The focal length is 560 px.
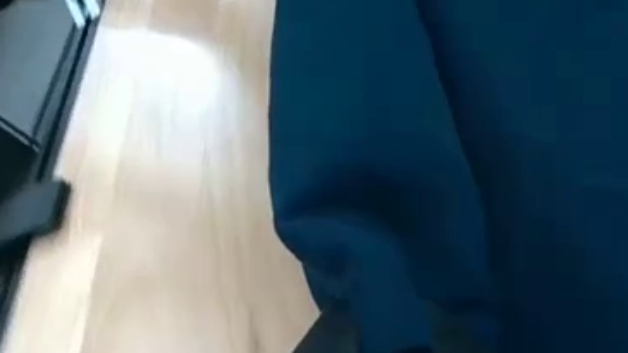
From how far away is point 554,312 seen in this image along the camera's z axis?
11.3 cm

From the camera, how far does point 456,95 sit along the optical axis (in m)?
0.160

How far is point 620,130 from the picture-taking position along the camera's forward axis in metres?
0.131

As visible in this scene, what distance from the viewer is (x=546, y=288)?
0.383ft

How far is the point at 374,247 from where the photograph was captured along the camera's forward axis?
115 mm

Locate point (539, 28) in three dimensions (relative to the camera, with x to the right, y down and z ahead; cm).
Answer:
(6.5, -4.2, 16.1)

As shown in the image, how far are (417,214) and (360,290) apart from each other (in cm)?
3.1

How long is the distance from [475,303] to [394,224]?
0.025m

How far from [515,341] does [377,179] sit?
4.7cm

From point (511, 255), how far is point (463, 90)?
5.4 centimetres

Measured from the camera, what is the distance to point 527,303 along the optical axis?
117 mm

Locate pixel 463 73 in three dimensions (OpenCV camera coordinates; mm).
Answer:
(44, -30, 162)

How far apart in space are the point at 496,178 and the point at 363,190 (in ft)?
0.116

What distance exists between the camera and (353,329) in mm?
86

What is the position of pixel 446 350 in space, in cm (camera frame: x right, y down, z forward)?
(1.9, 2.5, 7.8)

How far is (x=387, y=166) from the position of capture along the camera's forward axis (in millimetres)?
133

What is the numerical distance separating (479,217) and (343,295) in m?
0.044

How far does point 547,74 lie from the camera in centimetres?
15.0
